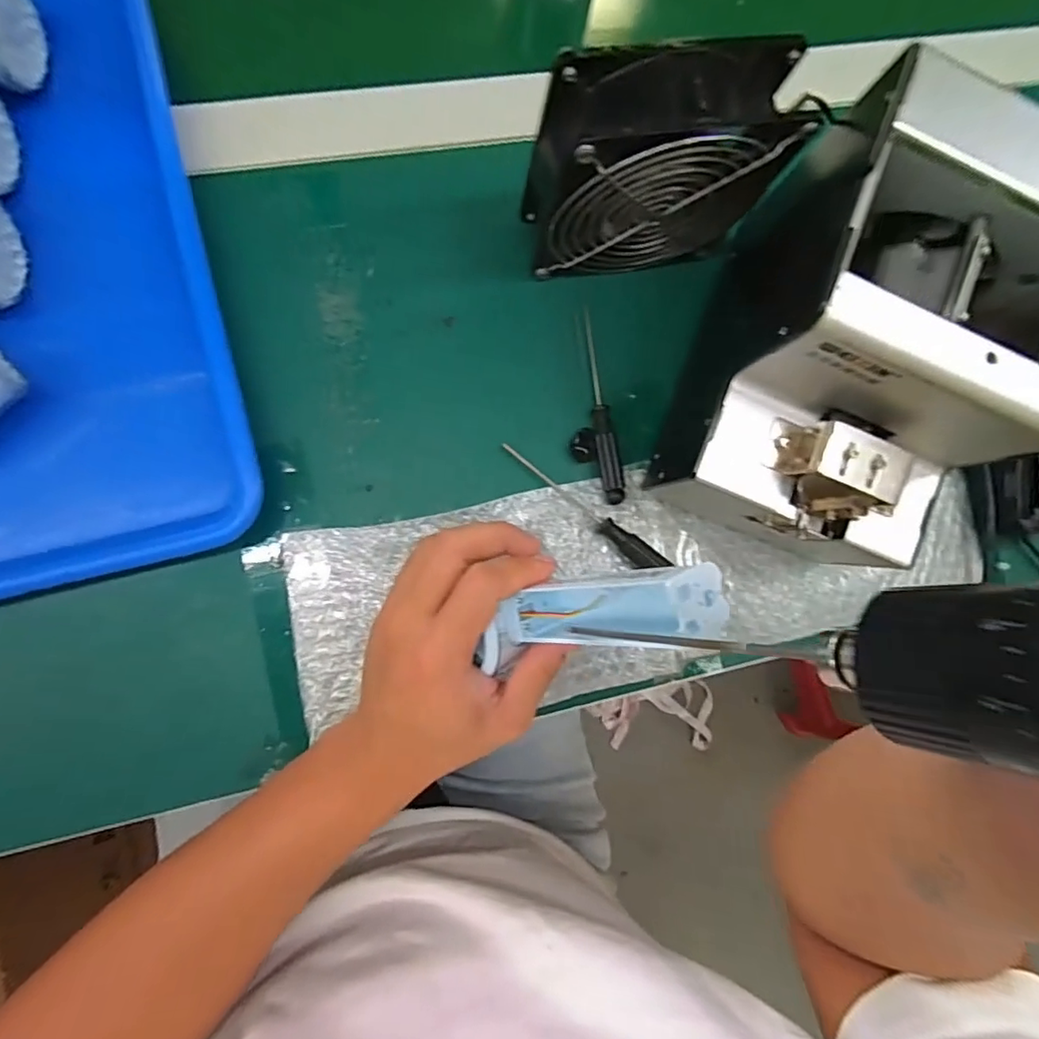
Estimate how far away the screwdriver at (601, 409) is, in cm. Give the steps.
Edges: (583, 313), (621, 502)
True span across the line of sight ≈ 11.6 cm
Span in the image = √((621 - 583)² + (502 - 313)²) = 193 px
Focal length ≈ 560 px
Depth = focal length · true span / span in the image = 560 · 11.6 / 193 = 33.7 cm
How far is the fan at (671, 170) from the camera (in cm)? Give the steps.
Edges: (540, 123), (822, 123)
True span across the line of sight ≈ 14.7 cm
Span in the image = 822 - 540 = 282 px
Depth = focal length · true span / span in the image = 560 · 14.7 / 282 = 29.2 cm
